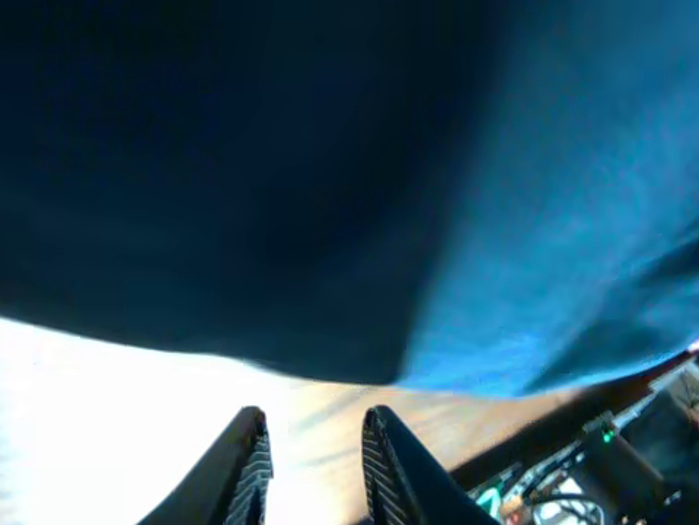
Input: How much distance separates the camera from the spot at column 80, row 80?
Output: 6.7cm
Input: Is the spot at column 456, row 454 set back farther from the camera than the spot at column 99, row 428? Return a boolean.
Output: true
Input: distance from camera to the spot at column 522, row 446?
Output: 45.0cm
